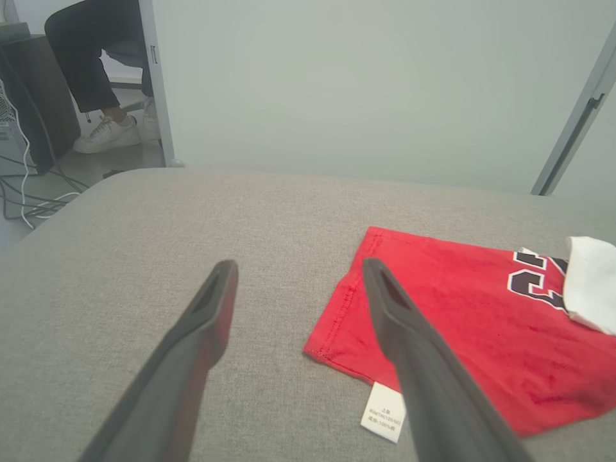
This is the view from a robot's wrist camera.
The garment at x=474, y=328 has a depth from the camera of 9.9 inches.
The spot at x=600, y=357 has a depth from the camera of 8.3 inches.
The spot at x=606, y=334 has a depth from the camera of 8.9 inches.
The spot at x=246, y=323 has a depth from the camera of 10.0 inches.
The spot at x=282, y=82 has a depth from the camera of 28.7 inches.
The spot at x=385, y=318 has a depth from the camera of 3.1 inches.
